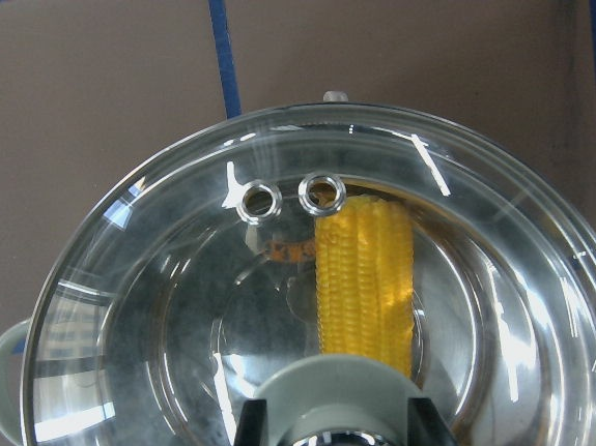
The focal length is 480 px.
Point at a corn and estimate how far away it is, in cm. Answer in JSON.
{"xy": [365, 280], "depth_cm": 23.4}
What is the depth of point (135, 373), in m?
0.23
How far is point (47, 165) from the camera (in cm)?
32.8
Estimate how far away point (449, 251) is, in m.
0.24
